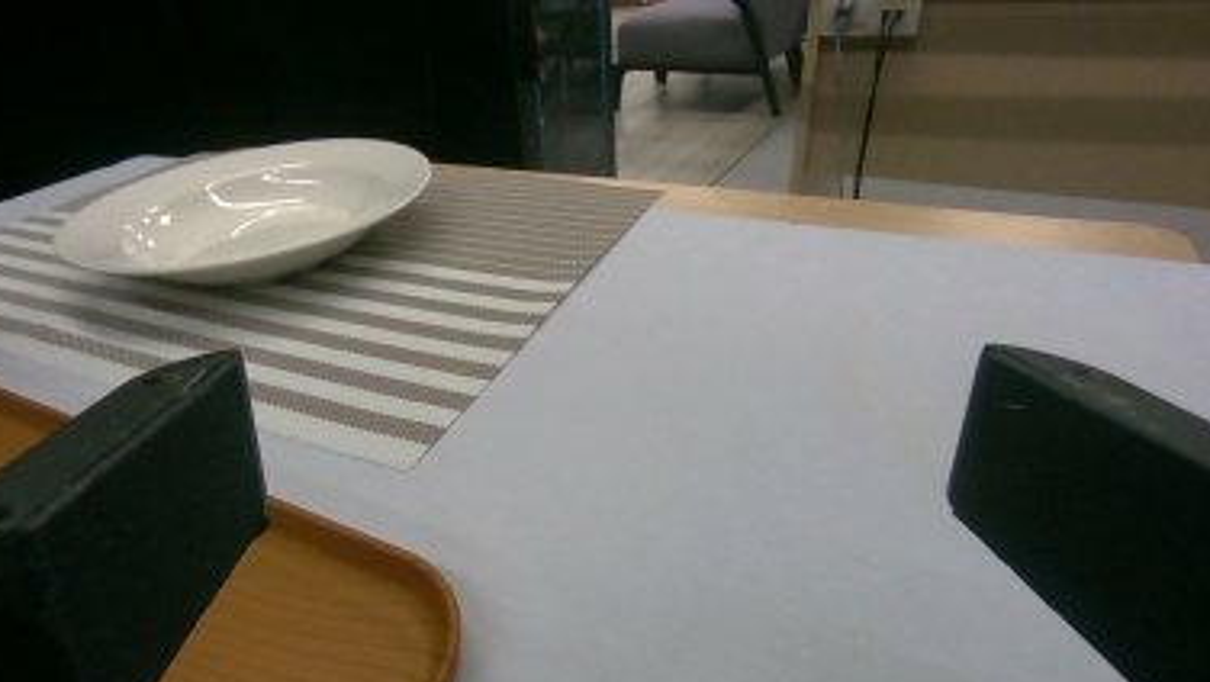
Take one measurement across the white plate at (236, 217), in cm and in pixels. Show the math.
True span ≈ 19.6 cm
Edges: (59, 247), (421, 187)
Apparent span = √((421 - 59)² + (247 - 187)²) = 367 px
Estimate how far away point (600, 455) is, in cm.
25.1
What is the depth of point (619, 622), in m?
0.19
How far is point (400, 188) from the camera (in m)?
0.42
